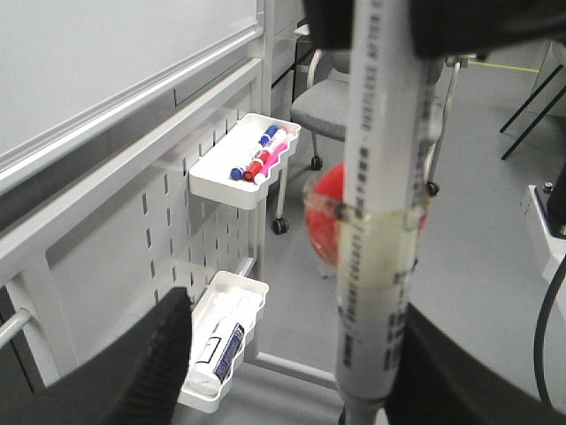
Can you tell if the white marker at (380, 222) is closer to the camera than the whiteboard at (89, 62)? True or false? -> true
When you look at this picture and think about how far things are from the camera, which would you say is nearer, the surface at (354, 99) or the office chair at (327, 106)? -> the surface at (354, 99)
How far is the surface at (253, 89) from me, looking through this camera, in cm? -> 66.6 centimeters
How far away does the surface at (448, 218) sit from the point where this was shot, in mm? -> 1752 millimeters
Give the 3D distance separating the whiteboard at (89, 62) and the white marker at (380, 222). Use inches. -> 11.5 inches
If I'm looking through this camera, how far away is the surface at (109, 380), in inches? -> 2.8 inches
